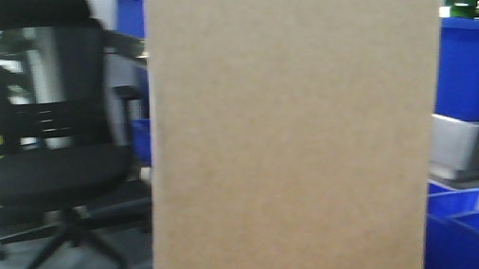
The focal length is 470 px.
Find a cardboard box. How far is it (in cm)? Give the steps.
Pixel: (290, 186)
Endpoints: (153, 195), (426, 195)
Span in pixels = 426 - 153 = 273 px
Real span ≈ 4.5 cm
Depth = focal length · real span / span in pixels = 470 · 4.5 / 273 = 7.7 cm
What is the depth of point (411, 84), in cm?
7.7
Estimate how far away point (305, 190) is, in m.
0.077
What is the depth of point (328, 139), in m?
0.076
